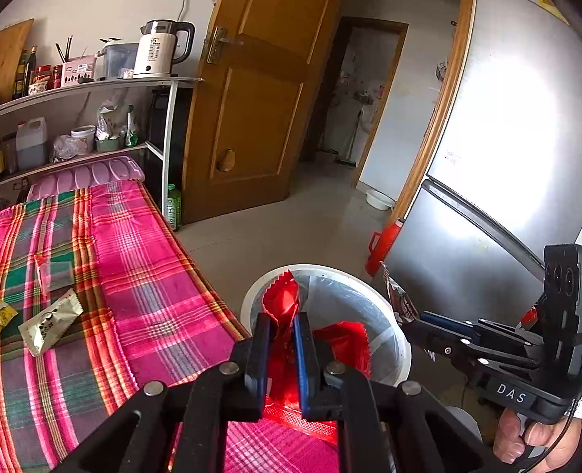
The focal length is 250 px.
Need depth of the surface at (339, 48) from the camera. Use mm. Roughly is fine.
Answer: 2215mm.
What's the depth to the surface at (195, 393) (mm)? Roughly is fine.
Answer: 60mm.
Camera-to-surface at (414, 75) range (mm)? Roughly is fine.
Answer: 1743mm.
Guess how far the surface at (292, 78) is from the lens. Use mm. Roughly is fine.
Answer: 1150mm.
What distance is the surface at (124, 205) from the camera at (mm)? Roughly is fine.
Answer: 320mm.
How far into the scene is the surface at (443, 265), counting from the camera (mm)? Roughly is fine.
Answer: 584mm.
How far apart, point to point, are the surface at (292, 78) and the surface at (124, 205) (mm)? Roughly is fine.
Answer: 1193mm.
